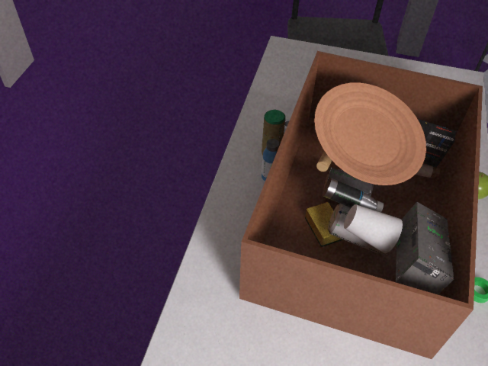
(1) How far apart, point to point, are the bottle at <350, 196> and the box at <424, 251>? [cm] Use a full sentence.
Solution: The Euclidean distance from the bottle at <350, 196> to the box at <424, 251> measures 19.7 centimetres.
(2) closer one? the sponge at <320, 223> / the box at <424, 251>
Use a full sentence.
Solution: Depth-wise, of the sponge at <320, 223> and the box at <424, 251>, the nearer is the box.
(3) If I drew a straight line from the sponge at <320, 223> to the cup at <374, 227>, how long would it be? [cm] Use a full sentence.
Solution: The distance from the sponge at <320, 223> to the cup at <374, 227> is 17.5 centimetres.
(4) hey which is further back, the point at <338, 26> or the point at <272, 143>
Use a full sentence.
Solution: Comparing the point at <338, 26> with the point at <272, 143>, the object at greater depth is the point at <338, 26>.
(5) closest to cam between the point at <380, 61> and the bottle at <350, 196>? Use a full sentence.
Solution: Looking at the point at <380, 61> and the bottle at <350, 196>, the camera sits closer to the bottle at <350, 196>.
(6) The point at <339, 78> closer than the point at <178, 357>? Reply YES or NO.
Solution: NO
(7) What's the distance to the cup at <374, 227> from the camera position? [cm] Use a full sentence.
Solution: From where the picture was taken, the cup at <374, 227> is about 98.9 centimetres away.
